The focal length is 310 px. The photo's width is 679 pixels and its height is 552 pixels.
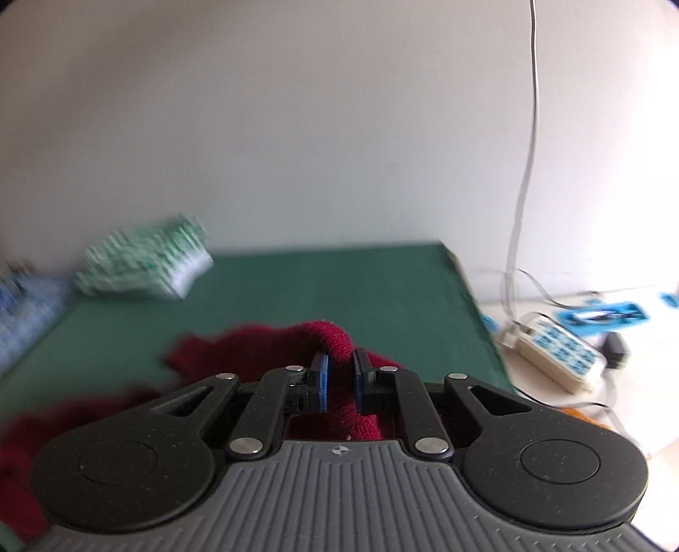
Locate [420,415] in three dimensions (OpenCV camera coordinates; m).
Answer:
(0.018, 0.032, 0.066)

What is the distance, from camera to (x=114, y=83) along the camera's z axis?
0.470 m

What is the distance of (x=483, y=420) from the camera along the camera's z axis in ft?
0.202

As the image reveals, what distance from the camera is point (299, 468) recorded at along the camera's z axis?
51mm

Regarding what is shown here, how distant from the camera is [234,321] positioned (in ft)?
1.409

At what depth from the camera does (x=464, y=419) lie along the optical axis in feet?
0.220

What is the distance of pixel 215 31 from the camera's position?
1.375ft

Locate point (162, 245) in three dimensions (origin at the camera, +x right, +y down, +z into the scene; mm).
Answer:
(-323, -57, 507)

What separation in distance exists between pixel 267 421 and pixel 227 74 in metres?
0.596

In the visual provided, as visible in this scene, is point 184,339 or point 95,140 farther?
point 95,140

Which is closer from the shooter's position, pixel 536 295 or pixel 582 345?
pixel 582 345

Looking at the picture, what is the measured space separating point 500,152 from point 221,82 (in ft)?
1.693

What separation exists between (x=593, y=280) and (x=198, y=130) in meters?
0.902

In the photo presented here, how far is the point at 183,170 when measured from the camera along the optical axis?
0.568 m

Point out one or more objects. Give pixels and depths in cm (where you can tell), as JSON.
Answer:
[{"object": "green table cover", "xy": [361, 289], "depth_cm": 47.5}, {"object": "folded green-and-white striped garment", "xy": [144, 263], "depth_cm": 47.4}, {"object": "thin cable", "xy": [531, 149]}, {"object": "dark red knitted garment", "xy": [335, 340]}, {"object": "blue patterned cloth", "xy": [26, 306]}, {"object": "white power strip", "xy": [560, 353], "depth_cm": 41.9}]

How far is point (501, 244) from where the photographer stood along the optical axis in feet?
1.841

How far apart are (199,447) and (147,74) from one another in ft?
2.339
